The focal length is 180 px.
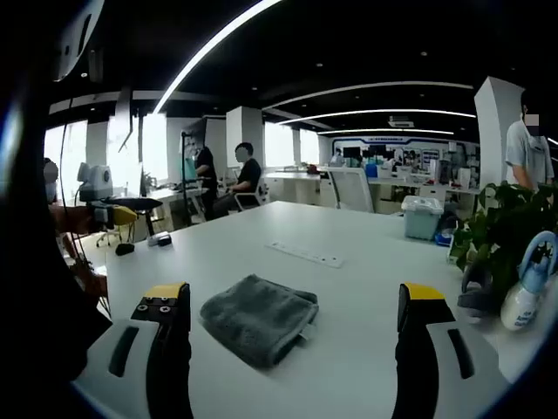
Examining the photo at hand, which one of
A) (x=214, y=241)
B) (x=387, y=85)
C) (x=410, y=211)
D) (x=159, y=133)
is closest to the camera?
(x=410, y=211)

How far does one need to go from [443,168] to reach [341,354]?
3.485 meters

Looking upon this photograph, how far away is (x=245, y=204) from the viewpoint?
2.401 meters

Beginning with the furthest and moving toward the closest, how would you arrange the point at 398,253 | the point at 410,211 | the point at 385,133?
the point at 385,133, the point at 410,211, the point at 398,253

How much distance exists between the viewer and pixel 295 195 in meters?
3.731

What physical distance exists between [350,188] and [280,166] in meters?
4.820

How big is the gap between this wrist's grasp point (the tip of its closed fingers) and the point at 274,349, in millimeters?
178

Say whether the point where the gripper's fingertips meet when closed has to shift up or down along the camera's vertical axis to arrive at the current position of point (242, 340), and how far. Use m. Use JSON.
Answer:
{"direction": "down", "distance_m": 0.163}

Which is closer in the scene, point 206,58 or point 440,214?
point 440,214

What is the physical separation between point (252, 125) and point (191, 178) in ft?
10.697

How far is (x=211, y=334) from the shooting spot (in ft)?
0.827

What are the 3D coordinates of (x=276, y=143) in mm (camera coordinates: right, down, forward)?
(-407, -1953, 5823)

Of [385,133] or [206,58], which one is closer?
[206,58]

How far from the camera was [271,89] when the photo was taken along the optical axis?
3657 mm

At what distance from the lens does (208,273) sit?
1.522 ft

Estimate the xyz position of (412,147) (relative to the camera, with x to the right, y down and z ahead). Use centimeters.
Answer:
(434.1, -194.3, 522.0)

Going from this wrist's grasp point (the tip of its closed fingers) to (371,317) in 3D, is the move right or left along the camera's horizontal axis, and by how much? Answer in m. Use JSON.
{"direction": "right", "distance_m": 0.152}

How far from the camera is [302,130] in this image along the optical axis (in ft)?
20.246

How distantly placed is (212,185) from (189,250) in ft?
7.144

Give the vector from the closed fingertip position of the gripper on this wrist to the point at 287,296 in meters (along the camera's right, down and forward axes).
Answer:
(-0.015, 0.127, 0.202)

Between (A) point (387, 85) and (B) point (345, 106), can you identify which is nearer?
(A) point (387, 85)

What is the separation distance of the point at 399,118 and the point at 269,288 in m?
6.690

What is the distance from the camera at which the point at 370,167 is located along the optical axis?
318.9 centimetres

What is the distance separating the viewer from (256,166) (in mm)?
2514

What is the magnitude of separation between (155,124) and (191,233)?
4.476 meters

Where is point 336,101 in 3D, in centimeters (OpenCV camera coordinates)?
(131.9, -280.9, 443.8)

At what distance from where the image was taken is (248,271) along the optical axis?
486 mm
